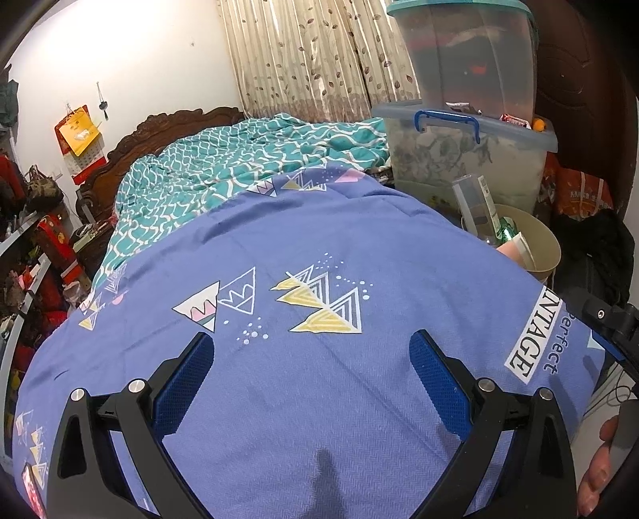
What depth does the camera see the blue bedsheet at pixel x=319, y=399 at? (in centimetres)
About 19.8 centimetres.
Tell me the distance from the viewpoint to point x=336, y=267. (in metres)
About 0.335 metres.
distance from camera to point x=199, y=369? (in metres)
About 0.092 metres.
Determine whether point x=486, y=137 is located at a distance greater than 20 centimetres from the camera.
Yes.
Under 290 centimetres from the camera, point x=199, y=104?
Yes.
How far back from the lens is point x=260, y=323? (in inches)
About 11.1 inches.
